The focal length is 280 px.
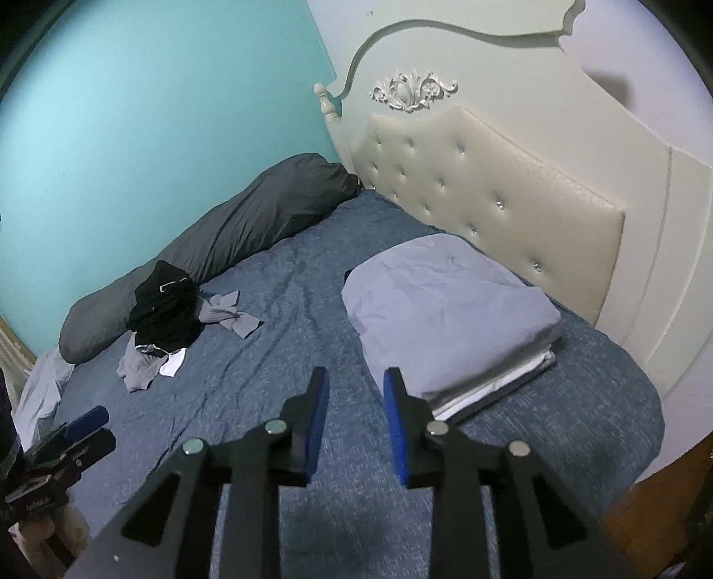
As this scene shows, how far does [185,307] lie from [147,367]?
231mm

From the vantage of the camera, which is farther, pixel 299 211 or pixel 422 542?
pixel 299 211

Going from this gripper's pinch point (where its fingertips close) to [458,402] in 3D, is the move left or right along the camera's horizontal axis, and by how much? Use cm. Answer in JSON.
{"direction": "right", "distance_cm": 11.6}

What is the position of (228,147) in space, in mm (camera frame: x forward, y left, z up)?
(966, 575, 717)

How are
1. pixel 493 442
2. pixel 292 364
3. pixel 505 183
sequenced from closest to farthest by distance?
1. pixel 493 442
2. pixel 505 183
3. pixel 292 364

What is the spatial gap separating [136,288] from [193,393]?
2.348ft

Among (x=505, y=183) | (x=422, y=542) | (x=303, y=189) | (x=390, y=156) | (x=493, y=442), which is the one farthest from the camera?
(x=303, y=189)

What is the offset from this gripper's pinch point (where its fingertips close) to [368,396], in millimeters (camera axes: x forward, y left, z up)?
(295, -15, -101)

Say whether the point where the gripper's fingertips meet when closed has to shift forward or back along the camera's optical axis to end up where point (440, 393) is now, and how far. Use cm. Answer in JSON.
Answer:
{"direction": "forward", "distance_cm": 14.9}

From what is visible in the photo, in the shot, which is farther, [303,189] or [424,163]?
[303,189]

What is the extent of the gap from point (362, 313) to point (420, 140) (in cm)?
44.4

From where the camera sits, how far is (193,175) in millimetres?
973

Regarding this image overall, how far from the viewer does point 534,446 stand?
25.6cm

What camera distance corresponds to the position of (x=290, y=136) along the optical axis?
103.1cm

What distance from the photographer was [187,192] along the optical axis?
100.2 cm

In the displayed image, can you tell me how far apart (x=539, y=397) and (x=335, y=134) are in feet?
4.018

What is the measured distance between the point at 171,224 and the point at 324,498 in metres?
1.299

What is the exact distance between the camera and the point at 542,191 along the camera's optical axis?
323mm

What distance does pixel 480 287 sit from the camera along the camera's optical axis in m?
0.342

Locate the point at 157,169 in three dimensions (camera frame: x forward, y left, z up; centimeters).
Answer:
(88.2, 91.4, 63.8)

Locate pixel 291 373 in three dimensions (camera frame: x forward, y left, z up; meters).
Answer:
(0.527, 0.133, -0.127)

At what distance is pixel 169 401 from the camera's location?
56.0 cm

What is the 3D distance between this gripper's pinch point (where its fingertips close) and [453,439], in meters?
0.064

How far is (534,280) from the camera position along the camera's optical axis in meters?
0.439

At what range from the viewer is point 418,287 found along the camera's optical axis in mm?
395

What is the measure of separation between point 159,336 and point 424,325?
76.7cm

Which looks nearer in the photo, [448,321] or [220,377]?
[448,321]
